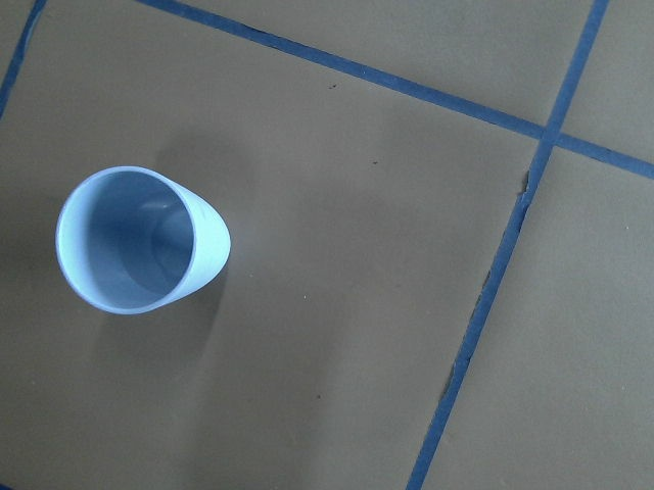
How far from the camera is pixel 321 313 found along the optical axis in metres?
0.347

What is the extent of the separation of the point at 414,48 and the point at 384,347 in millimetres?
219

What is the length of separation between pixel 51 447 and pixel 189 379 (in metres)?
0.123

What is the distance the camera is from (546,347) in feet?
1.096

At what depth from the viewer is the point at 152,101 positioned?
360mm

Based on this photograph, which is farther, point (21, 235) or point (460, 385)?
point (21, 235)

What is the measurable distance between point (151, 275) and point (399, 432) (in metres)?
0.208

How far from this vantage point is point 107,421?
0.359m

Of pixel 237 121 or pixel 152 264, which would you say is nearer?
pixel 152 264

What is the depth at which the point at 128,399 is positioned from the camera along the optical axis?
358mm

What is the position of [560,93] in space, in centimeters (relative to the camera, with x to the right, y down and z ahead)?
(16.5, -10.7, 33.6)

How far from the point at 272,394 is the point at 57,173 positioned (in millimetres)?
237

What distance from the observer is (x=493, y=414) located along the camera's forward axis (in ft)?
1.103

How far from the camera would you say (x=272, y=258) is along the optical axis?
0.351 metres

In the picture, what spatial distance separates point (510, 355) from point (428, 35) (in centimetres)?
23.9

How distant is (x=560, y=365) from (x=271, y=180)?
246 millimetres

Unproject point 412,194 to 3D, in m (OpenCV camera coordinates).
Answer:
(0.061, -0.036, 0.343)

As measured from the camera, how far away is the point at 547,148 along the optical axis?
0.336 metres

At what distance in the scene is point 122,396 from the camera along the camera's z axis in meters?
0.358

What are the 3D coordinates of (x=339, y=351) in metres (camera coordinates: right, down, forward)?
(0.008, 0.079, 0.346)

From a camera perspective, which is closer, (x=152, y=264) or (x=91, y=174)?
(x=152, y=264)
